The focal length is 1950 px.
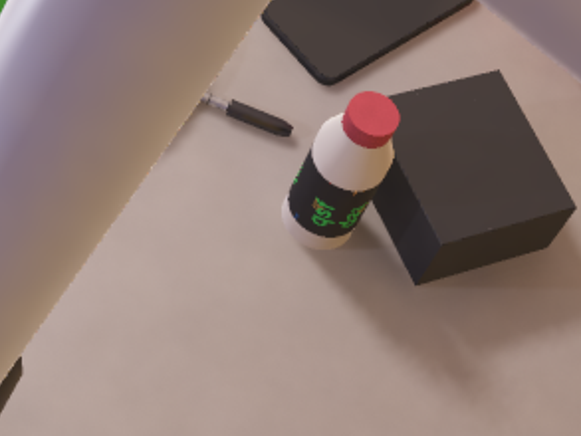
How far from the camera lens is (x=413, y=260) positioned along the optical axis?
1.165 meters

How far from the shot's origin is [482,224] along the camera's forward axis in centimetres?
114.5

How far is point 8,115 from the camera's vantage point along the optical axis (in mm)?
630

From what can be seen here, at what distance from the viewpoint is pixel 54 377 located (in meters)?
1.076

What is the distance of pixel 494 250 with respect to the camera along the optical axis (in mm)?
1175

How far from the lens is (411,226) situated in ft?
3.796
